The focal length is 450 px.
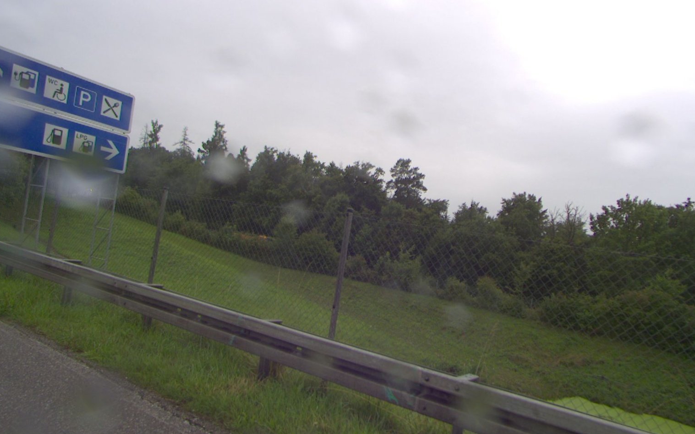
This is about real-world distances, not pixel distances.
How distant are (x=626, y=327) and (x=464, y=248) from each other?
27756mm

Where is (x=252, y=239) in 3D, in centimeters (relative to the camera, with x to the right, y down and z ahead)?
(-1249, 291, 6036)

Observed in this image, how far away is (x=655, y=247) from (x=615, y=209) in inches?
230

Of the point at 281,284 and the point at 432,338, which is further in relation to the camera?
the point at 281,284

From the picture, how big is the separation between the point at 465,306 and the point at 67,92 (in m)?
35.5

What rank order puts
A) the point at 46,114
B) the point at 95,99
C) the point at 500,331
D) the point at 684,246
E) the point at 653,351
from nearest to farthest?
the point at 46,114
the point at 95,99
the point at 653,351
the point at 500,331
the point at 684,246

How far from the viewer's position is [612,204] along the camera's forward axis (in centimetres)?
5052

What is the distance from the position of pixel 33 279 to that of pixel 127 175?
8932 millimetres

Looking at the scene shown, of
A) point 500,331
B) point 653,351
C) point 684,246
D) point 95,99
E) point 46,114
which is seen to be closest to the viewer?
point 46,114

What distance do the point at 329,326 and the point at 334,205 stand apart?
1829 inches

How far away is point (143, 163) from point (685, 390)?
33.5m

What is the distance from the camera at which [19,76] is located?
522 inches

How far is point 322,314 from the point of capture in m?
38.0

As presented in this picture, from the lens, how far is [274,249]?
56.8 metres

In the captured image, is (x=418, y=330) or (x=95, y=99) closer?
(x=95, y=99)

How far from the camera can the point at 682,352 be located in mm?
30789

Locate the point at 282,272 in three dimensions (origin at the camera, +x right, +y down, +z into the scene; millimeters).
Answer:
(-7562, 6402, 53782)

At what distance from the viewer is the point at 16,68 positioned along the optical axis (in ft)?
43.2

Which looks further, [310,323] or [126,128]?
[310,323]

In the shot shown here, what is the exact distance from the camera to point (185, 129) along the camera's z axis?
16.4 metres

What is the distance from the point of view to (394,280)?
47034 mm

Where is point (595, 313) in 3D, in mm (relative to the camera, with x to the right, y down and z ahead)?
(19881, 7475, 34854)

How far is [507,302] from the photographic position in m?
39.8
